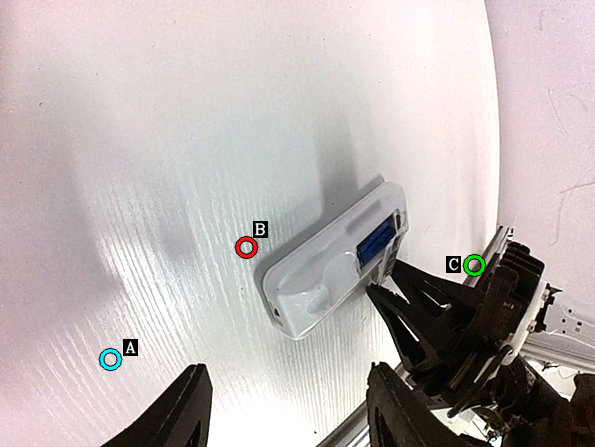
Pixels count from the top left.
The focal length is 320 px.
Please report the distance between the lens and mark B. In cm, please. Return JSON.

{"answer_cm": 16.0}

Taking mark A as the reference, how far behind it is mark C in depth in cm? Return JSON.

{"answer_cm": 36.2}

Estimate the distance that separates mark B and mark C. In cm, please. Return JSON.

{"answer_cm": 47.1}

